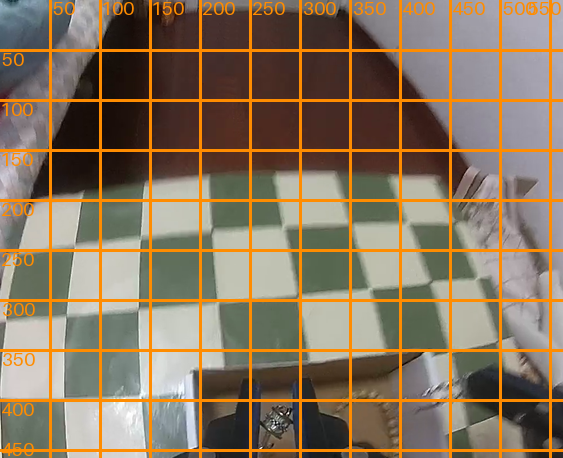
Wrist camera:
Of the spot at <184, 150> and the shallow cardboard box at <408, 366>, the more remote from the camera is the spot at <184, 150>.
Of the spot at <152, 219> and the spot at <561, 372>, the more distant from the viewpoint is the spot at <561, 372>.
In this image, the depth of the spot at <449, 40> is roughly 44.0 inches.
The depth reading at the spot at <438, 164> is 49.1 inches.
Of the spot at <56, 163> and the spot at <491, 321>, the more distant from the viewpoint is the spot at <56, 163>.
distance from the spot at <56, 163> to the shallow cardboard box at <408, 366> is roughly 46.1 inches
